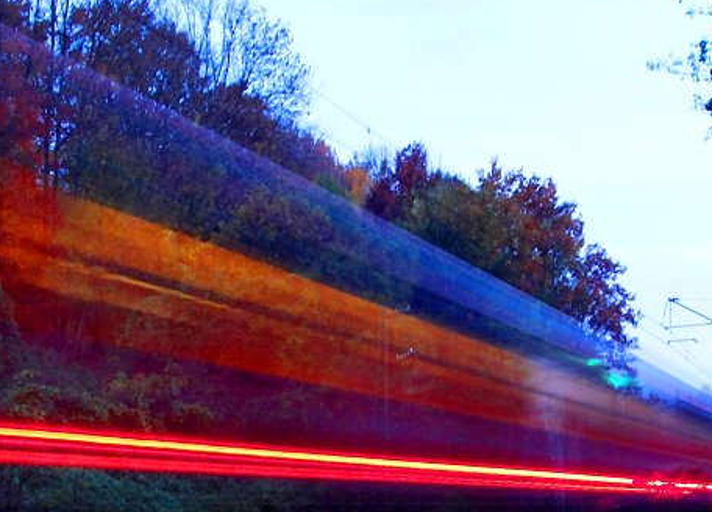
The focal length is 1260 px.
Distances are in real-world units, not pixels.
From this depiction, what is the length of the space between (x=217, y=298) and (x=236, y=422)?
101 inches

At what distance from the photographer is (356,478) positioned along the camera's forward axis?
80.9ft

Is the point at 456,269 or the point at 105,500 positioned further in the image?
the point at 456,269

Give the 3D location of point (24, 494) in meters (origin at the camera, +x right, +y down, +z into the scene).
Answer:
(-4.74, 3.41, 18.15)

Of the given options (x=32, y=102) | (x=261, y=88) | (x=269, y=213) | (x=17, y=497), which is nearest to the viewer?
(x=17, y=497)

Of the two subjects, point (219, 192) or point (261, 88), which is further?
point (261, 88)

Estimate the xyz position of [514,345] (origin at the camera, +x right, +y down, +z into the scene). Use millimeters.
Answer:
(3433, 1943, 27175)

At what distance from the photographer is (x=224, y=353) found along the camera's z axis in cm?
2561

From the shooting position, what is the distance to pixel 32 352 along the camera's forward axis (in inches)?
1104

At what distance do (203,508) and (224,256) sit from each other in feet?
18.9

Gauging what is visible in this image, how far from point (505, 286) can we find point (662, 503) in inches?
264

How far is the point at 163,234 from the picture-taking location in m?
27.7

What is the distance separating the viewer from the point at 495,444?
27.4 m

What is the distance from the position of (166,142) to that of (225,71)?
8372 millimetres

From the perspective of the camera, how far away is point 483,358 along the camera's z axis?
26.7 meters

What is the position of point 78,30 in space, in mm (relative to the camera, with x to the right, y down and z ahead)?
(-7877, -6394, 37117)

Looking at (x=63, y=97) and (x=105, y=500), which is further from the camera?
(x=63, y=97)

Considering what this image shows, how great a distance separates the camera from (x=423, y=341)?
86.7 ft

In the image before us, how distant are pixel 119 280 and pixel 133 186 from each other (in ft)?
11.4

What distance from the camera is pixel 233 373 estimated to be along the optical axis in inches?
1017

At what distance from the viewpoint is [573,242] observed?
170 feet

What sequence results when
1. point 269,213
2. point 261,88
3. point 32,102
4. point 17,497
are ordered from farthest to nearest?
point 261,88 > point 32,102 > point 269,213 > point 17,497

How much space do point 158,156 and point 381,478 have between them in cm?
1141
